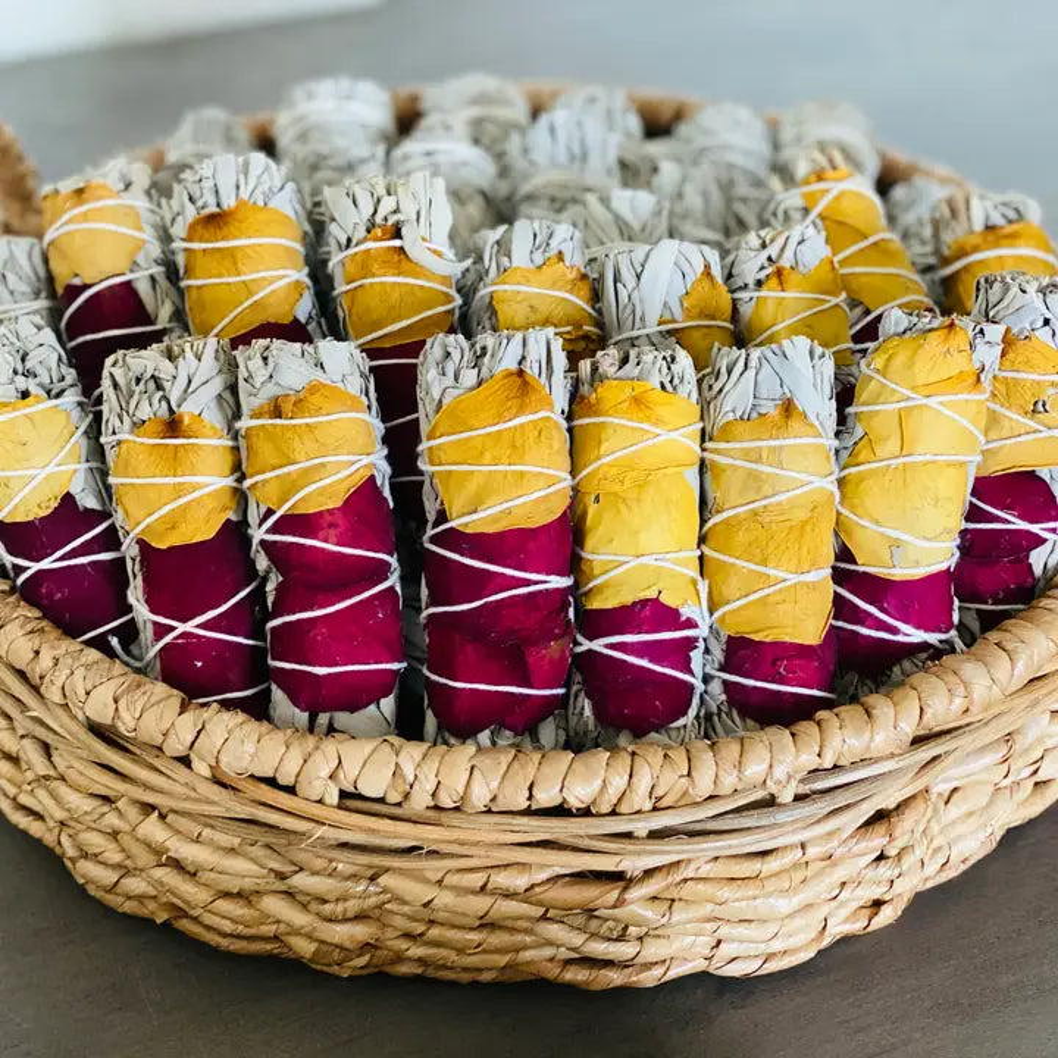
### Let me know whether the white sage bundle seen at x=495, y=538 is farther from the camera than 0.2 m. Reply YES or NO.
YES

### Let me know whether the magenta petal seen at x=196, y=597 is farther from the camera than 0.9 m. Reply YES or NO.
NO

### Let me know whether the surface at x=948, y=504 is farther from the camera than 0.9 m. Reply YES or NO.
NO

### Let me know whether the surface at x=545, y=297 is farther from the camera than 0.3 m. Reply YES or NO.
YES

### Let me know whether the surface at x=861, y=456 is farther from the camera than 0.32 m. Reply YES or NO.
YES

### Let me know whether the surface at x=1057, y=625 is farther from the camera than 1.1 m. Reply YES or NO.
NO

